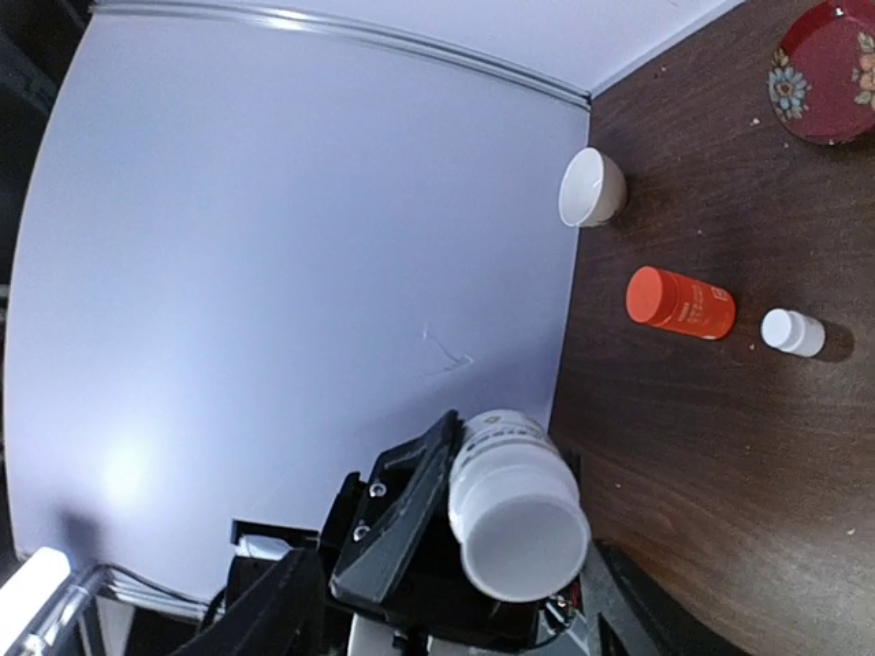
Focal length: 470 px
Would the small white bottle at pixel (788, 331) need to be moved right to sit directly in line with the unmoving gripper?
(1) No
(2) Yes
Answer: (1)
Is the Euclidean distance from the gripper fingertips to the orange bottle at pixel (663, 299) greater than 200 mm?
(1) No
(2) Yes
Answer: (2)
